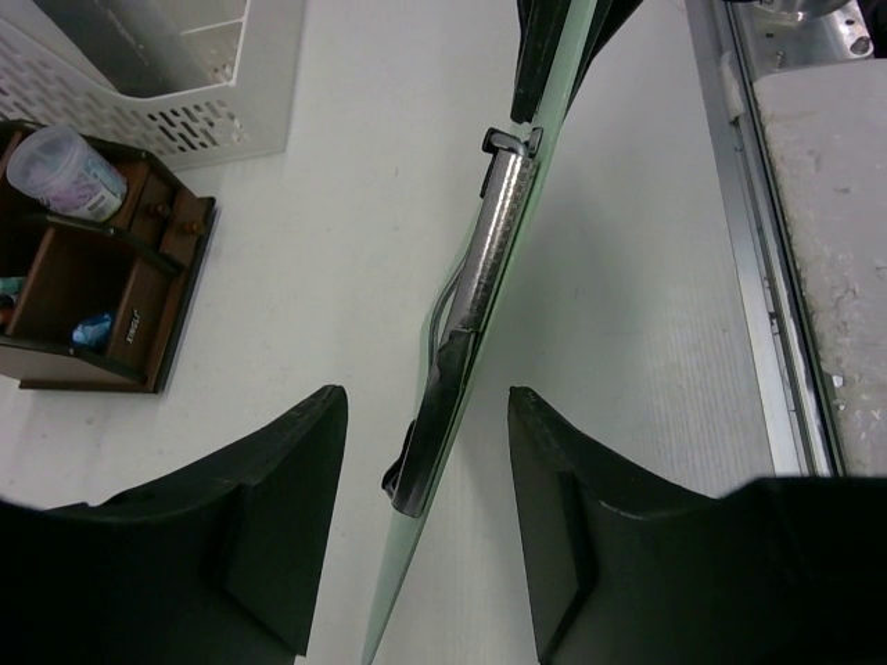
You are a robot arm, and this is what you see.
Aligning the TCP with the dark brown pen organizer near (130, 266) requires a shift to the left.
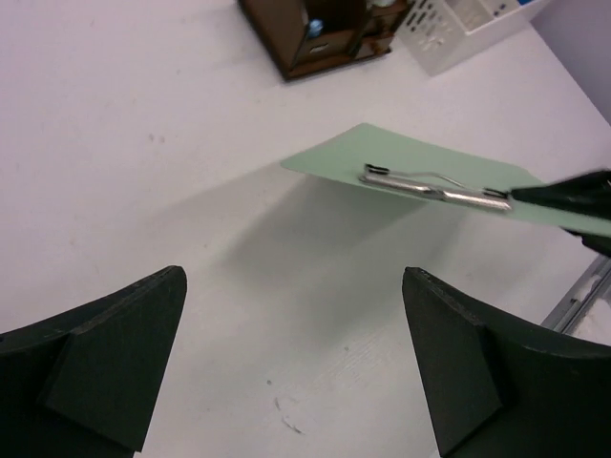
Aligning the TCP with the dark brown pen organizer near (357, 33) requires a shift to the right.
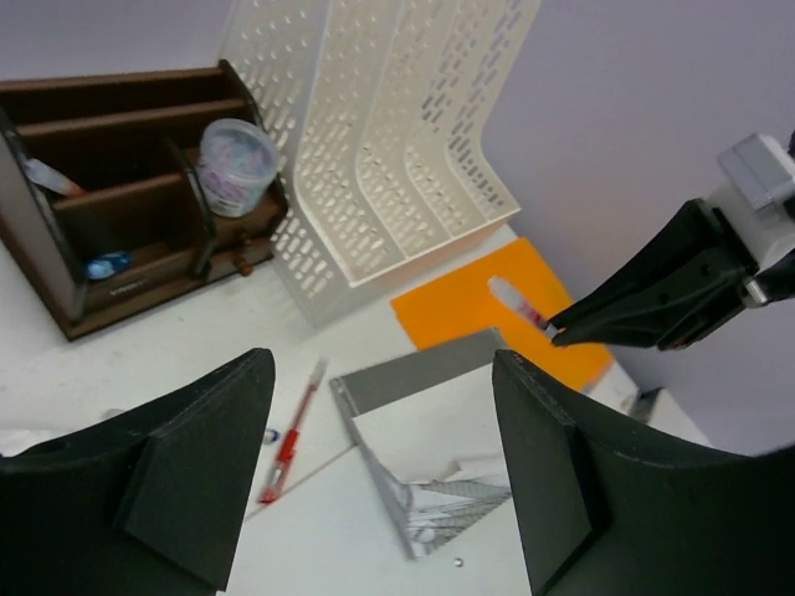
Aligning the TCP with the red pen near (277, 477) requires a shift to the left.
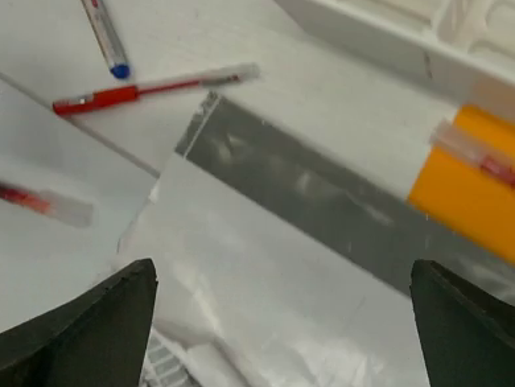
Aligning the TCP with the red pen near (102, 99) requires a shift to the left.
